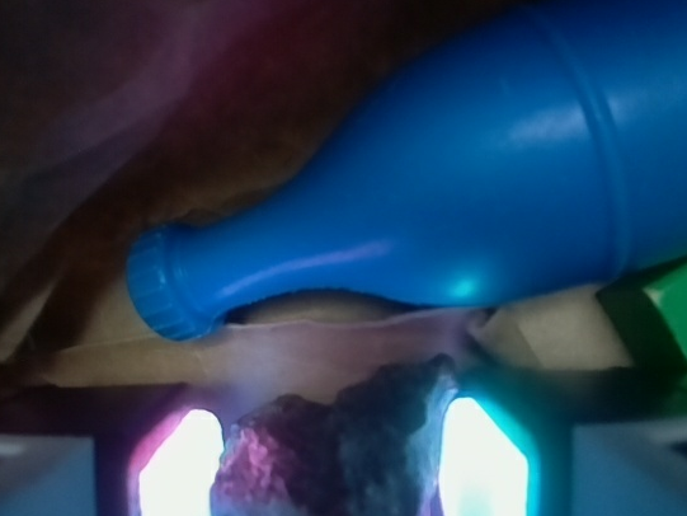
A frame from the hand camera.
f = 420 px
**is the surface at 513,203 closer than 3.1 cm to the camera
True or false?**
False.

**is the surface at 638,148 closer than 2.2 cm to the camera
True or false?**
False.

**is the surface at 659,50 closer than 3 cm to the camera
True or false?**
False.

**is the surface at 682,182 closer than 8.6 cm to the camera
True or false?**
True.

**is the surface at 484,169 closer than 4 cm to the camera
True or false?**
False.

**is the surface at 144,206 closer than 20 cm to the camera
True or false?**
True.

